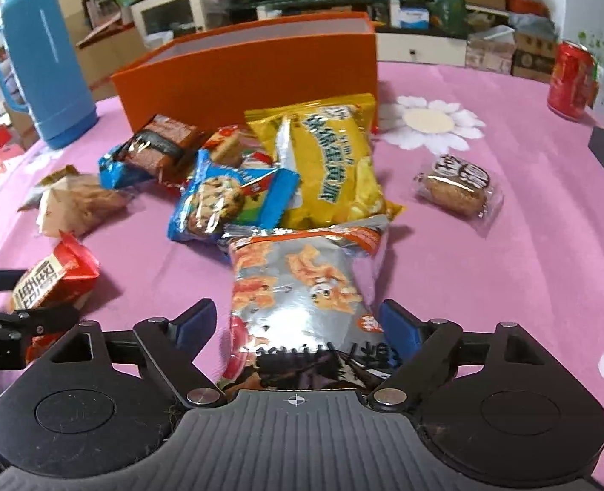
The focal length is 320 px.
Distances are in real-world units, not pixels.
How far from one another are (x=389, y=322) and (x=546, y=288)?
137 millimetres

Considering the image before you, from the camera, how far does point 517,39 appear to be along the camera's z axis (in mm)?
1047

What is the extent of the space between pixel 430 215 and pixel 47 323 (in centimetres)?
27.6

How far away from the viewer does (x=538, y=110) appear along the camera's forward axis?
13.12 inches

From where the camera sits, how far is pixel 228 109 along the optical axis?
30.2 cm

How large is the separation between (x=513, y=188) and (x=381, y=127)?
0.152m

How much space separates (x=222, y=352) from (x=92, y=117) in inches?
20.96

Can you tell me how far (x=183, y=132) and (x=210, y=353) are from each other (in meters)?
0.189

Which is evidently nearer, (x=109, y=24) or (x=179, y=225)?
(x=179, y=225)

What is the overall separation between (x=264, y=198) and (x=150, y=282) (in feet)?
0.331

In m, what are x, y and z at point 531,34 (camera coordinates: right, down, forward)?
(1.152, -1.034, 0.993)

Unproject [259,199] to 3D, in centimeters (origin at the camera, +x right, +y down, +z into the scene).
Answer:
(-2.6, -2.8, 19.3)

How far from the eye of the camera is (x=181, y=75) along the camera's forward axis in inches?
10.73

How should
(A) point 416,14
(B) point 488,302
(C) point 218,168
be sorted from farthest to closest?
(A) point 416,14 → (C) point 218,168 → (B) point 488,302

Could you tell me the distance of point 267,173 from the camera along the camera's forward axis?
0.192 meters

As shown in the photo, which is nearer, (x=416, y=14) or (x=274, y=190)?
(x=274, y=190)

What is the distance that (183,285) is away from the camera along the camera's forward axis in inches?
7.88

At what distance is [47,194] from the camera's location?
0.211 m

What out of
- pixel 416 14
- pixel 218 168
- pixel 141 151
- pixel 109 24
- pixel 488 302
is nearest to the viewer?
pixel 488 302

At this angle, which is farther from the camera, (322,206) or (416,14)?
(416,14)

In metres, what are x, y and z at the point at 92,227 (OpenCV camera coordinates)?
(-0.200, -0.016, 0.256)

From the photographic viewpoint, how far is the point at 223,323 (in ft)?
0.590

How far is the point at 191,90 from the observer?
28.6 centimetres
